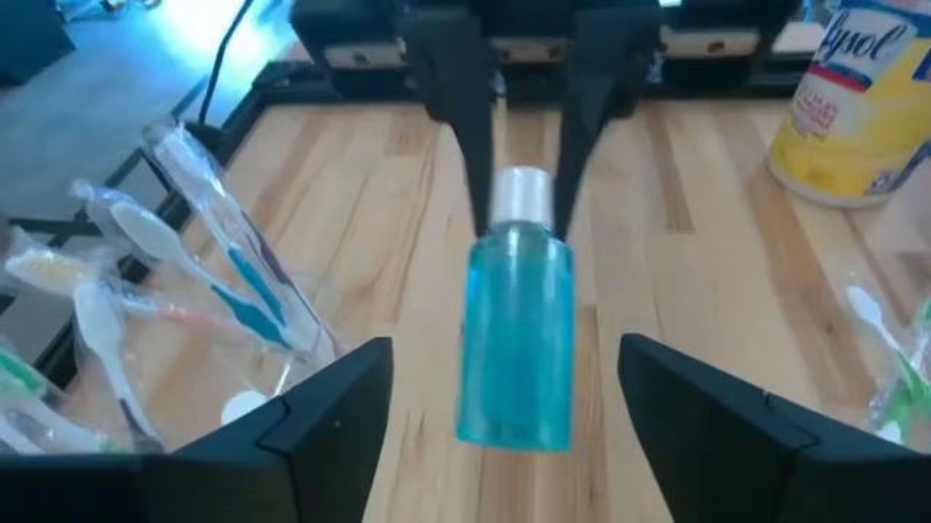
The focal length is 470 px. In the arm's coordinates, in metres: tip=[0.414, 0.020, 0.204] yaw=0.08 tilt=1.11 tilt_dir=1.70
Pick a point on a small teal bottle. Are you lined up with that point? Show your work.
Small teal bottle: pixel (518, 321)
Where the gripper would land if lowered vertically: (516, 421)
Offset right in the picture ≈ 0.003 m
Offset up in the picture ≈ 0.026 m
Picture right, in the arm's axes = (cos(yaw), sin(yaw)) = (cos(0.08), sin(0.08)) = (0.997, 0.080)
Picture up, in the arm's axes = (-sin(yaw), cos(yaw)) = (-0.080, 0.997)
Move = offset right × picture right + offset up × picture up = 0.003 × (0.997, 0.080) + 0.026 × (-0.080, 0.997) = (0.001, 0.026) m
Goal = tip + move = (0.414, 0.020) + (0.001, 0.026) = (0.415, 0.046) m
Length of the move = √(0.001² + 0.026²) = 0.026 m
Lined up (within 0.02 m)? 0.026 ≥ 0.02, so no
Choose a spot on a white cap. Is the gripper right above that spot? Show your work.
White cap: pixel (521, 189)
Where the gripper would land if lowered vertically: (516, 421)
Offset right in the picture ≈ 0.007 m
Offset up in the picture ≈ 0.066 m
Picture right, in the arm's axes = (cos(yaw), sin(yaw)) = (cos(0.08), sin(0.08)) = (0.997, 0.080)
Picture up, in the arm's axes = (-sin(yaw), cos(yaw)) = (-0.080, 0.997)
Move = offset right × picture right + offset up × picture up = 0.007 × (0.997, 0.080) + 0.066 × (-0.080, 0.997) = (0.002, 0.066) m
Goal = tip + move = (0.414, 0.020) + (0.002, 0.066) = (0.416, 0.086) m
Length of the move = √(0.002² + 0.066²) = 0.066 m
Lined up (within 0.02 m)? 0.066 ≥ 0.02, so no
